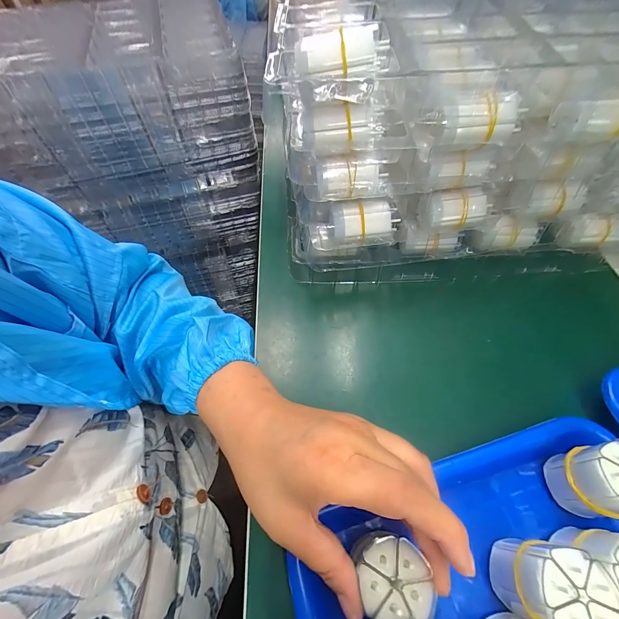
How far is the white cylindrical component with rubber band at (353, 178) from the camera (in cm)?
27.0
